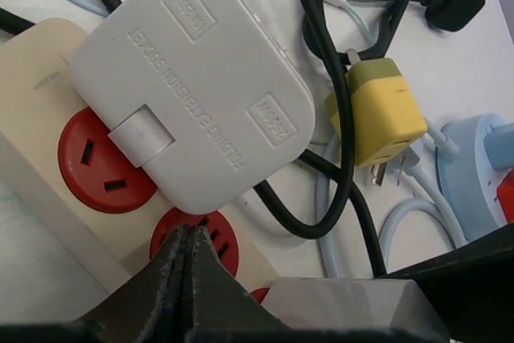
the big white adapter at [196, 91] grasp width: 5.6 cm
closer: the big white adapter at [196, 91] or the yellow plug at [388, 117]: the big white adapter
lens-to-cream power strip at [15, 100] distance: 13.3 cm
